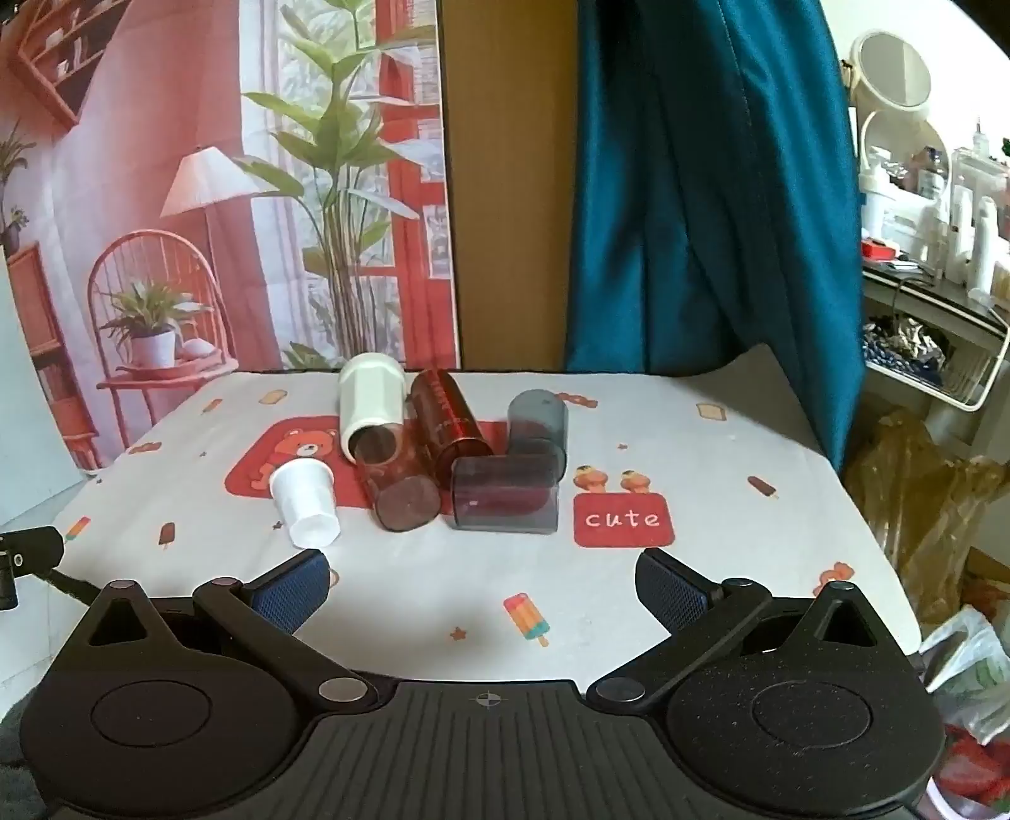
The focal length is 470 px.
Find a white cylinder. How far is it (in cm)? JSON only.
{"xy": [373, 383], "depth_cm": 52.3}
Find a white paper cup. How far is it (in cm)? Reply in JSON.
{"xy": [303, 482], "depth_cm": 40.2}
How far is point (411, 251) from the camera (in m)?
0.82
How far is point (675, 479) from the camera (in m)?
0.47
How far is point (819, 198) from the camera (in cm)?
34.4
